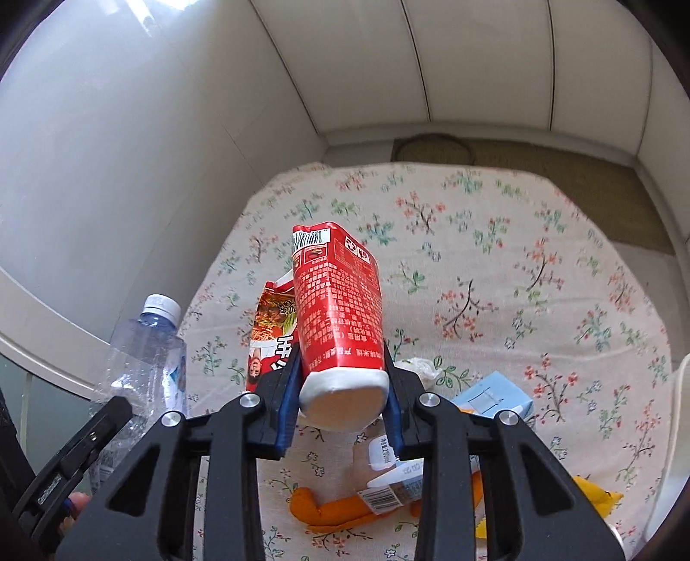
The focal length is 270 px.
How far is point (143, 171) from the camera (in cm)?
34.0
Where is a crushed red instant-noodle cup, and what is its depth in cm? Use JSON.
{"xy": [343, 394], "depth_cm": 8.2}
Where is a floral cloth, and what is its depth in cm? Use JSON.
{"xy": [497, 275], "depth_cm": 20.8}
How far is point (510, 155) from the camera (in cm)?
61.6
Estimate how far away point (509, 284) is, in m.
0.201
